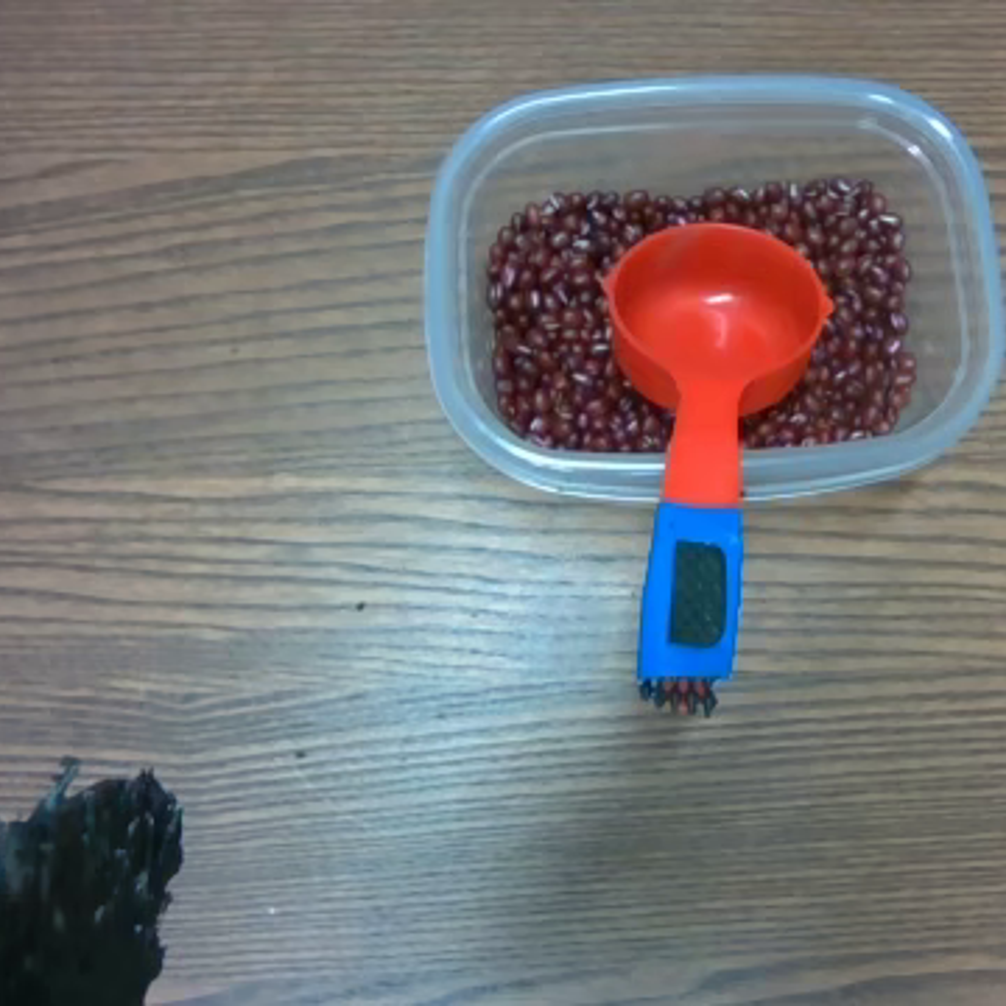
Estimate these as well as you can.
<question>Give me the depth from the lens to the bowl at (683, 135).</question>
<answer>10.6 inches</answer>
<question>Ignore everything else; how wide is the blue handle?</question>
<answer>0.9 inches</answer>
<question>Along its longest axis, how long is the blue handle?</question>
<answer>1.7 inches</answer>
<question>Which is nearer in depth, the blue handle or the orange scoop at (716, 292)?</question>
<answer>the blue handle</answer>
